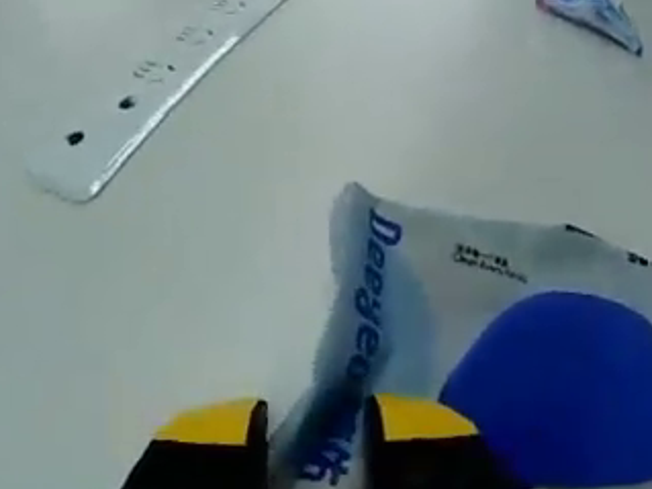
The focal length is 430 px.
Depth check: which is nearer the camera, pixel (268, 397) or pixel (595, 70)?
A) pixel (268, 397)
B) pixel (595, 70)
A) pixel (268, 397)
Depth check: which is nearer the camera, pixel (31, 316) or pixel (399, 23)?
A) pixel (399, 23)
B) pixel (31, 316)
B) pixel (31, 316)
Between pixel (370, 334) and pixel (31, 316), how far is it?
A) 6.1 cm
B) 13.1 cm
B) 13.1 cm
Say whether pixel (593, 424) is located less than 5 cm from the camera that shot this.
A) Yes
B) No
B) No
